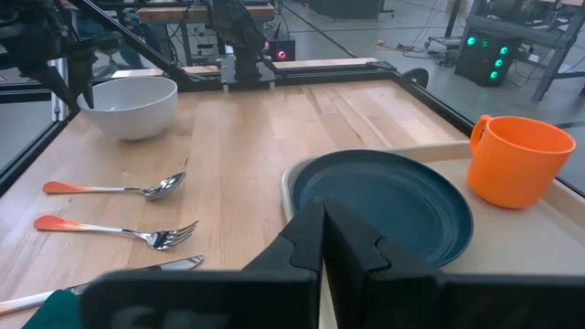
**What's the left-right separation from the fingertips to the orange cup at pixel x=521, y=160? Roughly is fine.**
25 cm to the right.

**Find the left/right offset of the dark teal plate at pixel x=388, y=206 relative to the tips of the gripper. Roughly is fine.**
11 cm to the right.

**Report the distance the dark teal plate at pixel x=388, y=206 lies ahead of the fingertips along the gripper's heading. Roughly is fine.**
22 cm.

